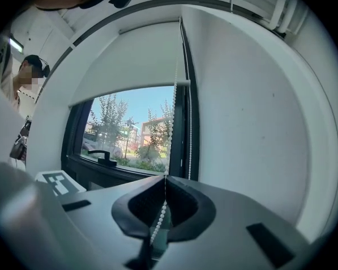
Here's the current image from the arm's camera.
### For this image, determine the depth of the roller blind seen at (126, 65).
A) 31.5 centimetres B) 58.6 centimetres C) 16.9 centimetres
A) 31.5 centimetres

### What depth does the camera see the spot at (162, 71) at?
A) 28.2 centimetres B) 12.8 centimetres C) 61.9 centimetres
A) 28.2 centimetres

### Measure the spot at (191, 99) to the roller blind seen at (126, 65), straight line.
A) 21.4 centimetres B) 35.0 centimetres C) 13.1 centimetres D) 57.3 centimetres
B) 35.0 centimetres

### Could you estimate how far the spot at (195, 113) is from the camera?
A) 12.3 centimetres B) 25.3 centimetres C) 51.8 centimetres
B) 25.3 centimetres

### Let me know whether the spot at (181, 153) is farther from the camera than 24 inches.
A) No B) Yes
A) No

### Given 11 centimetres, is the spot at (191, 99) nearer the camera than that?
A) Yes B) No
B) No

